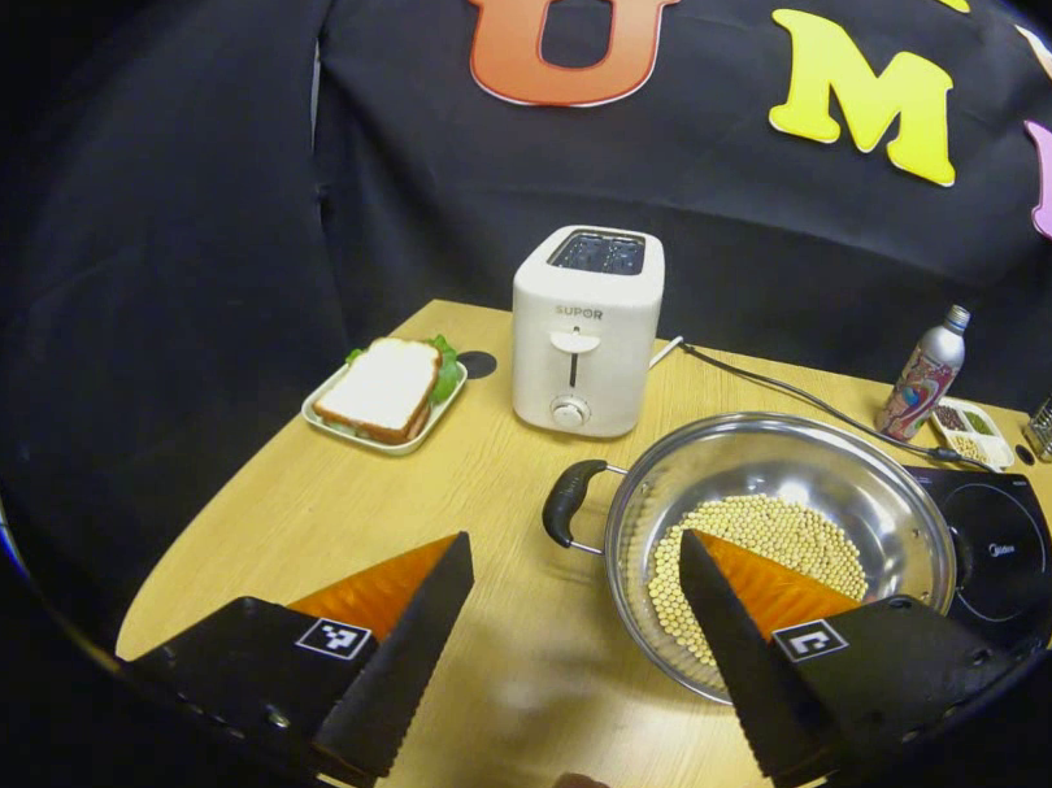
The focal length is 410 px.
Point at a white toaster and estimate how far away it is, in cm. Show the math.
Pixel: (594, 273)
Edge pixels: (513, 319), (654, 339)
Size in pixels = √((654 - 513)² + (339 - 319)²) = 142 px
Physical size ≈ 10.9 cm
Depth = focal length × physical size / size in pixels = 410 × 10.9 / 142 = 31.5 cm
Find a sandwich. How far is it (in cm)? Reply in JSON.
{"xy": [379, 396], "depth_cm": 33.5}
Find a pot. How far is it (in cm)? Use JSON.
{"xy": [750, 452], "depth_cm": 32.3}
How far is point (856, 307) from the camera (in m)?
0.597
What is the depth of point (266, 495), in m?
0.258
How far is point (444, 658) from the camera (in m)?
0.183
